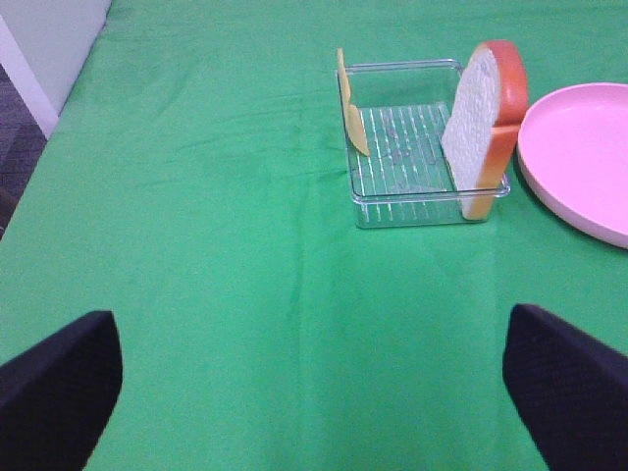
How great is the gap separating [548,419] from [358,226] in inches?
13.60

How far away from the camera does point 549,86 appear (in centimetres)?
56.6

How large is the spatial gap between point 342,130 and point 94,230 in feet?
0.89

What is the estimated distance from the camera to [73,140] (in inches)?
21.10

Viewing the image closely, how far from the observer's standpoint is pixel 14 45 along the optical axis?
0.49m

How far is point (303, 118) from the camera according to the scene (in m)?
0.55

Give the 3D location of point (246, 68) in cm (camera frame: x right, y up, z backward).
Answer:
(-8.2, 18.4, -61.1)

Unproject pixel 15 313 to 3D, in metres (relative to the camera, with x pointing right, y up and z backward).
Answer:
(-0.245, -0.082, -0.403)

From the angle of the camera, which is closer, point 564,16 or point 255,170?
point 255,170

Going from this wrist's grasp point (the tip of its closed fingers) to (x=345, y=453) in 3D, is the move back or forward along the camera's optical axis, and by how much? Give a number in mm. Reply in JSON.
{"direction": "forward", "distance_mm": 206}

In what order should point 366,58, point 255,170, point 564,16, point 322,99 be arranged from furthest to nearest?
point 564,16, point 366,58, point 322,99, point 255,170

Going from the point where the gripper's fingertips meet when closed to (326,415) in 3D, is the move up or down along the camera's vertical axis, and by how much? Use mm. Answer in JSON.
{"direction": "down", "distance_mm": 110}

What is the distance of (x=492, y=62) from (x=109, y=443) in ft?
1.27

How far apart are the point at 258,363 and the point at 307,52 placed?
41.6 cm

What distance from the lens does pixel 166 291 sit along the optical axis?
1.349 ft

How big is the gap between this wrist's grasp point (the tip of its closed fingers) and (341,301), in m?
0.28

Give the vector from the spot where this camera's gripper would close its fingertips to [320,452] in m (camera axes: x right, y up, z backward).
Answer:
(0.006, -0.129, -0.207)

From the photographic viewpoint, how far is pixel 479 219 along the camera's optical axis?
43.8 cm

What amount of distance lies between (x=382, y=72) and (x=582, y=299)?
1.010 ft

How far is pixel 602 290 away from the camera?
1.303 feet

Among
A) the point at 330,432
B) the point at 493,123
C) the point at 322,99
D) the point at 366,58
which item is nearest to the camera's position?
the point at 330,432

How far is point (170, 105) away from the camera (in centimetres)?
56.9

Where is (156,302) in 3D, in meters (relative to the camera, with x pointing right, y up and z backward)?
(-0.130, -0.074, -0.405)

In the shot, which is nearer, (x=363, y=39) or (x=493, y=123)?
(x=493, y=123)

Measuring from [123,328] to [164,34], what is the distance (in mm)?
437

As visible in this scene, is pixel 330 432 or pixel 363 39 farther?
pixel 363 39

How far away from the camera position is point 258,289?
409mm
